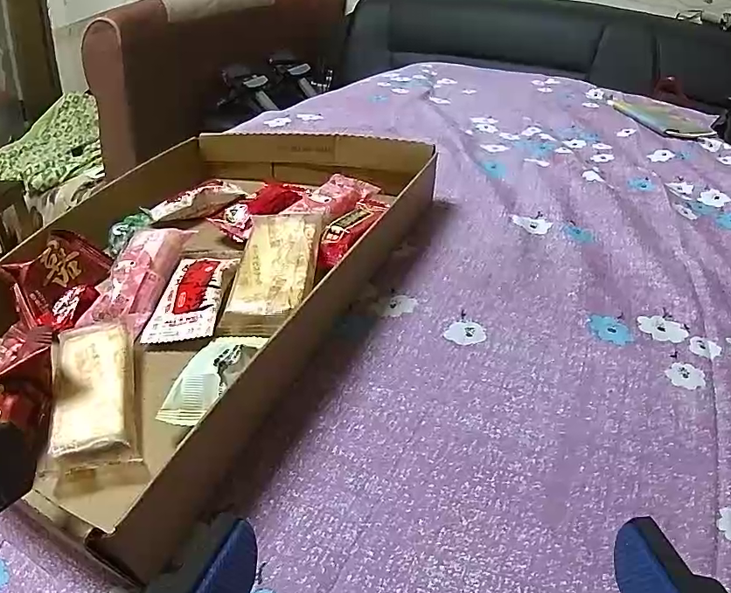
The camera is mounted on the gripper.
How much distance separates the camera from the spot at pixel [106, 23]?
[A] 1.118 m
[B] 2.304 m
A

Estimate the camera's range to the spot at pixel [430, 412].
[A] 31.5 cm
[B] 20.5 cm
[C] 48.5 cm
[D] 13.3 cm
B

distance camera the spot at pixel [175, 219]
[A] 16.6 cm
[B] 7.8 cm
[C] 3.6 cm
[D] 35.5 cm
D

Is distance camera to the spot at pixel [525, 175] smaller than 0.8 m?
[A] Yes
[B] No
A

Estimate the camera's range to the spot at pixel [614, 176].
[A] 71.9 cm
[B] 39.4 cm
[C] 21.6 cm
B

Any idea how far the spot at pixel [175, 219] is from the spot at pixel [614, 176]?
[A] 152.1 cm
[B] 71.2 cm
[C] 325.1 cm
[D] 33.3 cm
D

